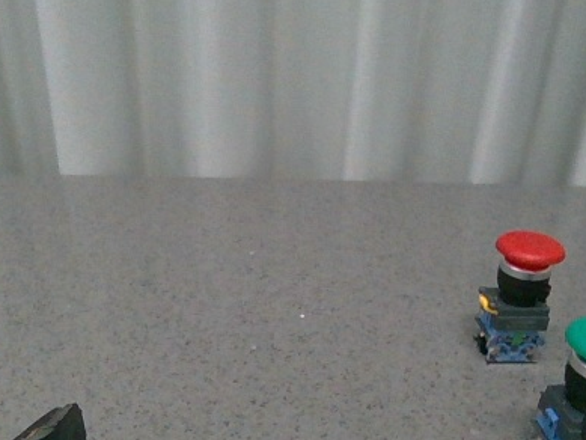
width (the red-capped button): 4 cm
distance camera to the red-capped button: 34 cm
